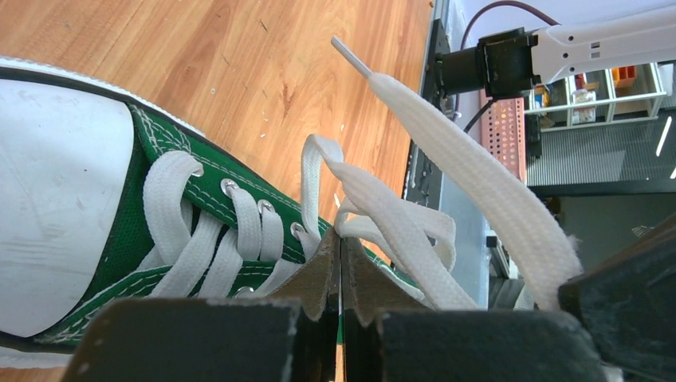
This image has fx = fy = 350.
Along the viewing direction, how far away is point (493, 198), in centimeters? 7.5 centimeters
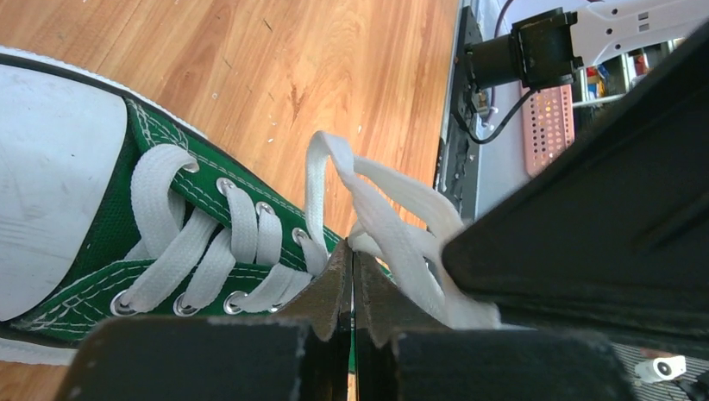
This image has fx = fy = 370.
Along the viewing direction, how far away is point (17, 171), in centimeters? 9.2 centimeters
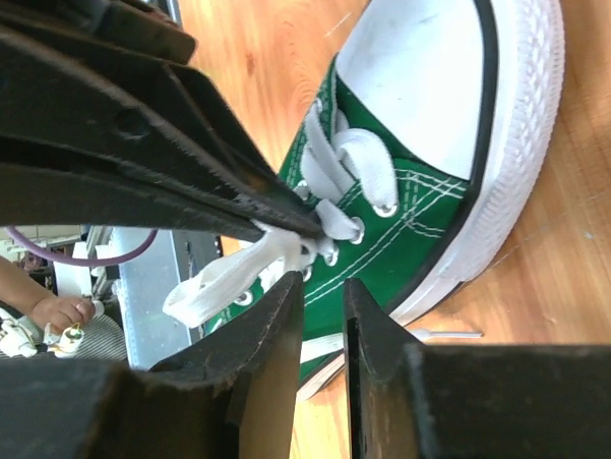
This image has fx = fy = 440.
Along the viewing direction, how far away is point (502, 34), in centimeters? 10.7 centimeters
